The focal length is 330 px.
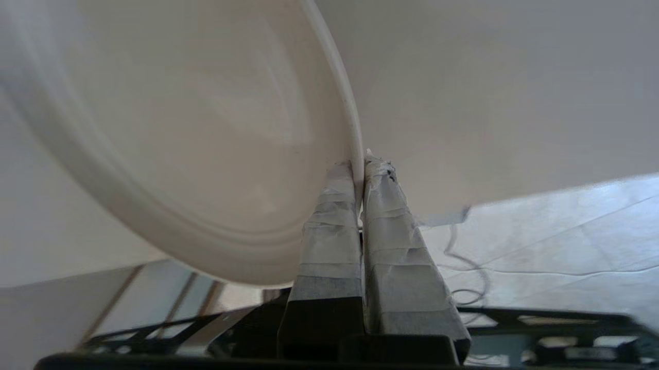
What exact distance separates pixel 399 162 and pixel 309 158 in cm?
4.8

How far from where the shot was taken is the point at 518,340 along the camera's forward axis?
0.359m

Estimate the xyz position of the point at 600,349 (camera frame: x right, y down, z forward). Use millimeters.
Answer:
(277, 169, 338)

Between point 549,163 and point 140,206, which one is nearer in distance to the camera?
point 549,163

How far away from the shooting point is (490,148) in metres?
0.163

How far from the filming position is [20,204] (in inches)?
10.15

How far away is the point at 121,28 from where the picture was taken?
0.168m

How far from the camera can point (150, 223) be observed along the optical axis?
0.724 ft

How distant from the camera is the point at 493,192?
0.586ft

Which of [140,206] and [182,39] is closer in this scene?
[182,39]

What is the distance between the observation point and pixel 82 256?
11.58 inches

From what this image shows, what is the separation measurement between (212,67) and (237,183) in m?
0.072

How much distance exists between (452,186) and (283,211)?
0.326 feet

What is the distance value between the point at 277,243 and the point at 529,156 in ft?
0.486

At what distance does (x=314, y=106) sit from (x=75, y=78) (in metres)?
0.144

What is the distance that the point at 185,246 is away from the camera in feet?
0.726

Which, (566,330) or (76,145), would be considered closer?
(76,145)

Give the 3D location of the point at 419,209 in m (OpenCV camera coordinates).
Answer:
(0.051, 0.014, 0.194)

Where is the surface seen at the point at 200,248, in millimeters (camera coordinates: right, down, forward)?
(-88, 42, 221)

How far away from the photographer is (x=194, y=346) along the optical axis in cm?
47.9

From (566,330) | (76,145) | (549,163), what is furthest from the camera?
(566,330)

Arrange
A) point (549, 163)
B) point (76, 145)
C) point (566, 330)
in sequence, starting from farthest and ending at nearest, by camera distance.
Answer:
point (566, 330), point (76, 145), point (549, 163)

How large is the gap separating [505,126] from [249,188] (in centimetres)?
14.7
